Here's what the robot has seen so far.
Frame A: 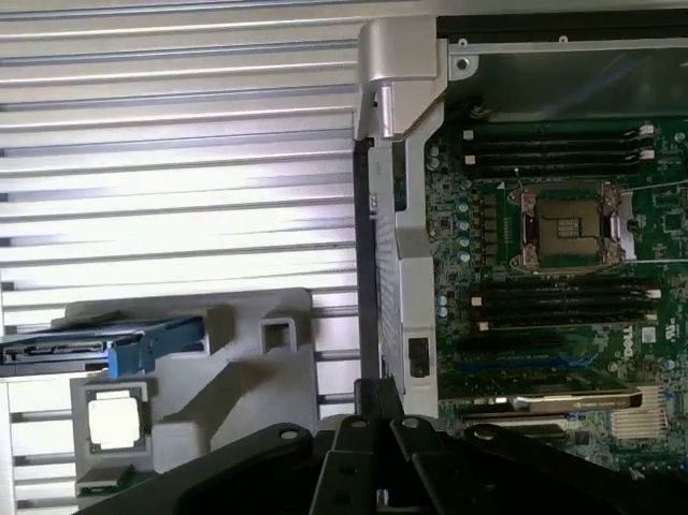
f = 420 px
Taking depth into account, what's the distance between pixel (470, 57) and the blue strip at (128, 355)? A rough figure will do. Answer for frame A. 233 mm.
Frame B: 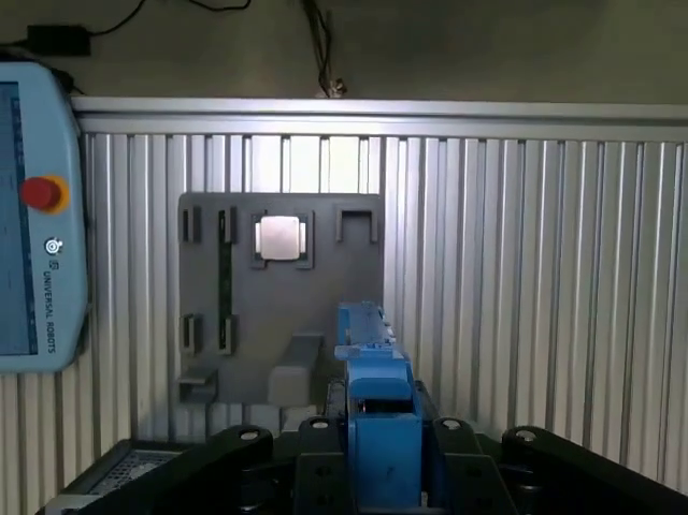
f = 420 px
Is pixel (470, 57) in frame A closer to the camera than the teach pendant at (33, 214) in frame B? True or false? True.
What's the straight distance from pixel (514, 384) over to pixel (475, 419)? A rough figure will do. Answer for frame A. 65 mm.
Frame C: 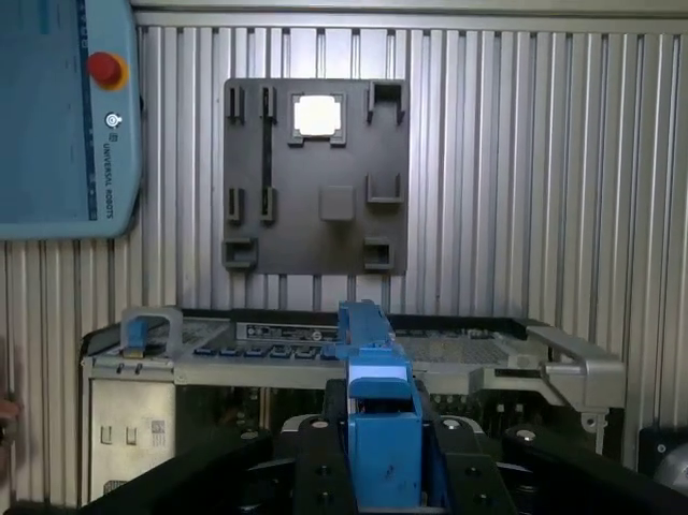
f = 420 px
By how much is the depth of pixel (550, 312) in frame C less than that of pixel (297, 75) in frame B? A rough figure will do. 752 mm.
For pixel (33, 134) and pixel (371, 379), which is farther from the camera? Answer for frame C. Pixel (33, 134).
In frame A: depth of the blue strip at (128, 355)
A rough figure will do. 223 mm.
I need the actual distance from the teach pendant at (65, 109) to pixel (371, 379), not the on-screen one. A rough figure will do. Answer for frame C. 484 mm.
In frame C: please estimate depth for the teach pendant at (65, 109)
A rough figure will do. 444 mm.
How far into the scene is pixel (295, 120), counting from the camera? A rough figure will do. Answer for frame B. 432 mm.
